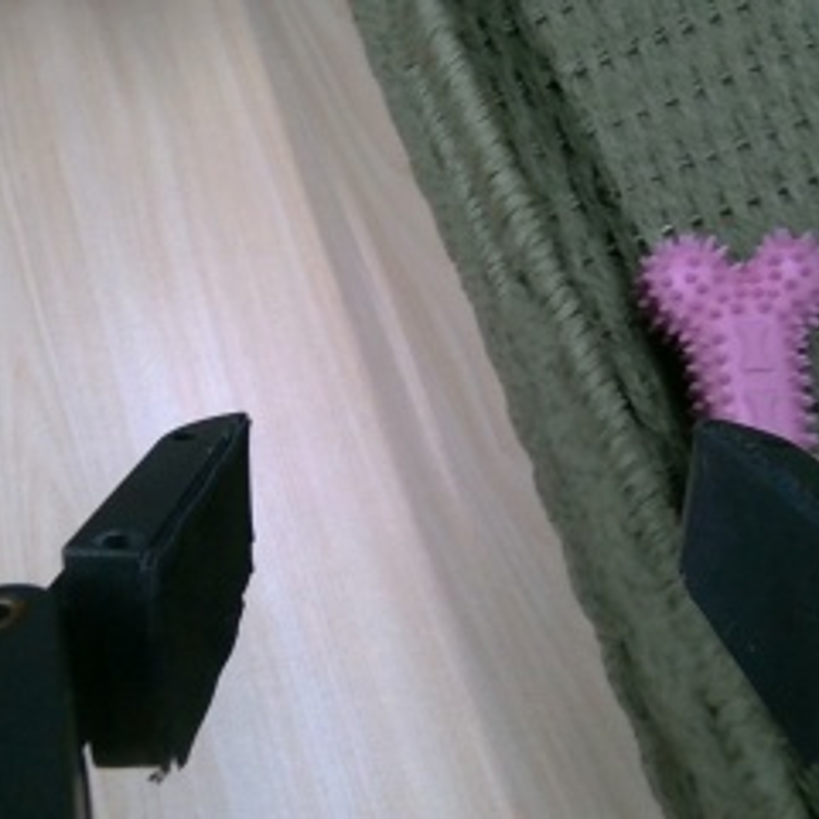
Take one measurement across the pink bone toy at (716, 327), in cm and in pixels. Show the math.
True size ≈ 4.5 cm
Edge pixels: (653, 317), (812, 342)
Size in pixels = √((812 - 653)² + (342 - 317)²) = 161 px
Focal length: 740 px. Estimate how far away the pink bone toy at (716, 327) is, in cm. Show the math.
Distance = focal length · true size / size in pixels = 740 · 4.5 / 161 = 20.7 cm
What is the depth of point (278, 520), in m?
0.26
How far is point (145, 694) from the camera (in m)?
0.07
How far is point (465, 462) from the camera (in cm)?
24.9
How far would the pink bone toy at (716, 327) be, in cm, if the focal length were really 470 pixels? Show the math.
Distance = focal length · true size / size in pixels = 470 · 4.5 / 161 = 13.1 cm
